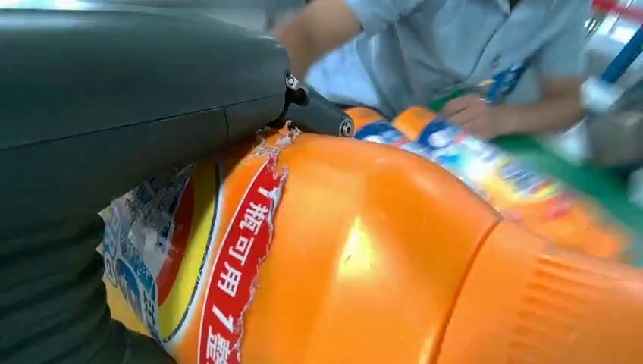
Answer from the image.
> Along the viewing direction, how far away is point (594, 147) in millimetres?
Point (594, 147) sits about 551 millimetres away.
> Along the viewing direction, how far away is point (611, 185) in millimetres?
Point (611, 185) sits about 489 millimetres away.
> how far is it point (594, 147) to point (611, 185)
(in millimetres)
My estimate is 94 millimetres.
